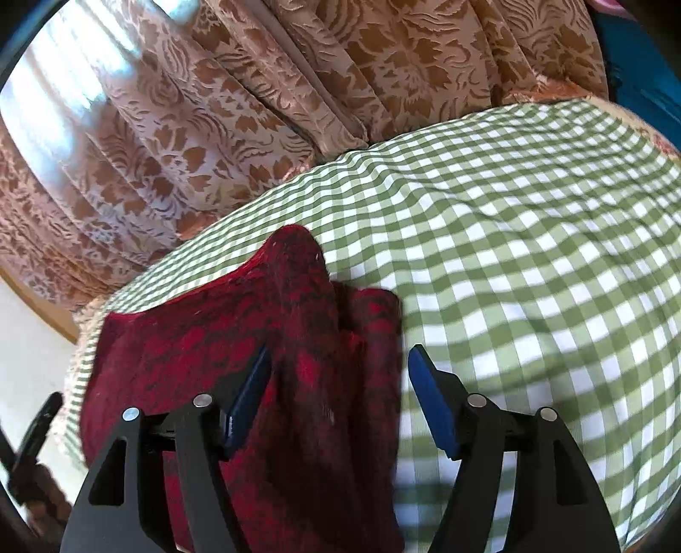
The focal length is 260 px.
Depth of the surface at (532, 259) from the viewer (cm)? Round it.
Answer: 16
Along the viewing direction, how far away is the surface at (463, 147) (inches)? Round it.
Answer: 11
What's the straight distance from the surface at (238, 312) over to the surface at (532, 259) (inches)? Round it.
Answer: 9
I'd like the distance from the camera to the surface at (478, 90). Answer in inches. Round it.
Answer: 12
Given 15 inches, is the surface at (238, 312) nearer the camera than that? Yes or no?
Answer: yes
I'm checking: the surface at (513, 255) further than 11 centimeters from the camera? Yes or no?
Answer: yes
